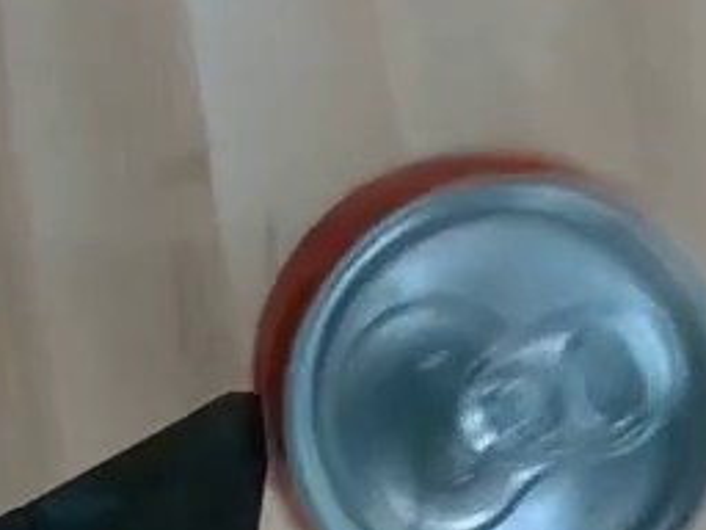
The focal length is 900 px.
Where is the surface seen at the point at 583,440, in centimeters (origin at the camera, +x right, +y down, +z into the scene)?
(2.7, 2.1, 10.3)

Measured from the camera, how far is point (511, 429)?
0.102 m

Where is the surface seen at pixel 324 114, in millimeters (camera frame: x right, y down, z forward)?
(-6, -37, 226)

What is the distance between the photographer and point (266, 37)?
0.742ft

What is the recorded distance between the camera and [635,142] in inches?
8.87

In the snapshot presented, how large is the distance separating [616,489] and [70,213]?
6.33 inches

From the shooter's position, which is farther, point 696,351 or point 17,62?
point 17,62

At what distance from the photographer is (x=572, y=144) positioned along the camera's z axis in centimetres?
22.5

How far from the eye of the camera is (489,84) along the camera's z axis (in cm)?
22.6

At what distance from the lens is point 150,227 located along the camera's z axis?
0.225 meters

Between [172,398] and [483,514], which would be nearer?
[483,514]

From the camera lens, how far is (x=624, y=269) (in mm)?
104

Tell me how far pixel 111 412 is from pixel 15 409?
22mm

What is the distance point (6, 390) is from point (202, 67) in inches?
3.52

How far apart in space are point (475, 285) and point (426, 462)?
2.1 centimetres

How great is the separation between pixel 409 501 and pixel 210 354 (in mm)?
128

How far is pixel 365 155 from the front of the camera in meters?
0.226

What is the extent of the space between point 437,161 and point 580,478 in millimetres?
133

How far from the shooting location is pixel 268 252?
0.738ft

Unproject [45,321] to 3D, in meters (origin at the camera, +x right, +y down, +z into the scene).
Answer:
(-0.071, 0.013, 0.225)

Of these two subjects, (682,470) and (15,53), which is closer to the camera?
(682,470)
